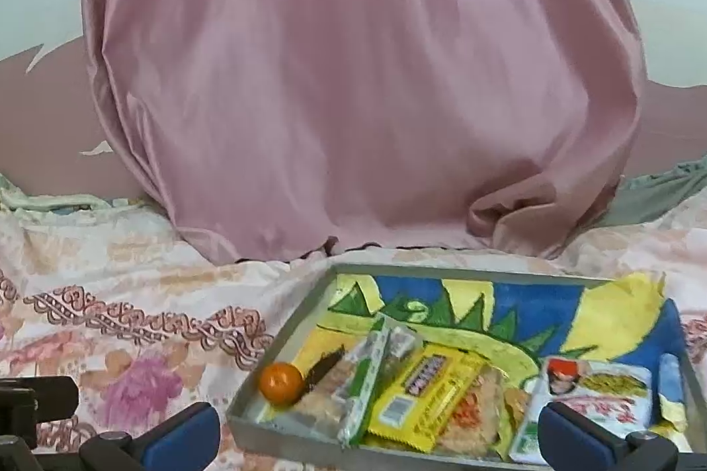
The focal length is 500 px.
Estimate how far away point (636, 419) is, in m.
0.32
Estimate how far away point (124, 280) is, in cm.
54.1
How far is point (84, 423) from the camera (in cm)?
34.6
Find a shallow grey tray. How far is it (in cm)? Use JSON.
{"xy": [253, 436], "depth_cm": 34.2}
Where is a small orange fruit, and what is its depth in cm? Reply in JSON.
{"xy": [279, 382], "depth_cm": 37.5}
